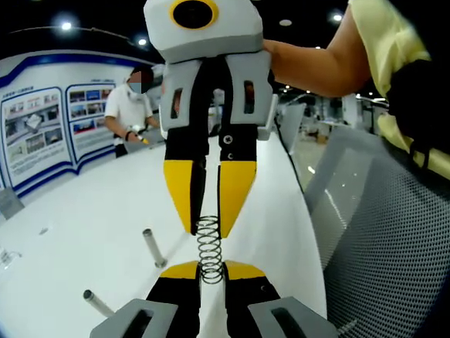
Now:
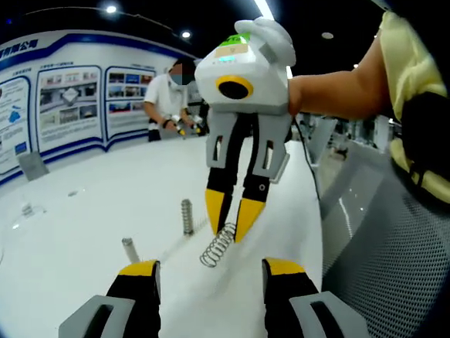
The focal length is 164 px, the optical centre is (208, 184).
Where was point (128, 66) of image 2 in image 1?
[87, 82]
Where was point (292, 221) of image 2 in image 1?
[277, 226]
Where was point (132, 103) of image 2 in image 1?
[95, 120]
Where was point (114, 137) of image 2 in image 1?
[83, 158]
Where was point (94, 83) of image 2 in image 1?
[56, 106]
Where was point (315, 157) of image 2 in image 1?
[288, 145]
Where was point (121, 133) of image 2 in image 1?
[89, 153]
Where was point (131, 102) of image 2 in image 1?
[94, 119]
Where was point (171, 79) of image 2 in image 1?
[130, 88]
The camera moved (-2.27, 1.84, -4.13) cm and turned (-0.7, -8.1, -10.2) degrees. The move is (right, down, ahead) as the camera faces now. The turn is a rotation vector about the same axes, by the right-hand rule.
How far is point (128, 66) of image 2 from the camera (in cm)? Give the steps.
Match in image 1: (87, 82)
Lens distortion: too large to triangulate
Depth ≈ 176.7 cm
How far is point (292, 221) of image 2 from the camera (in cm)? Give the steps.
Match in image 1: (277, 226)
Lens distortion: too large to triangulate
Depth ≈ 26.6 cm
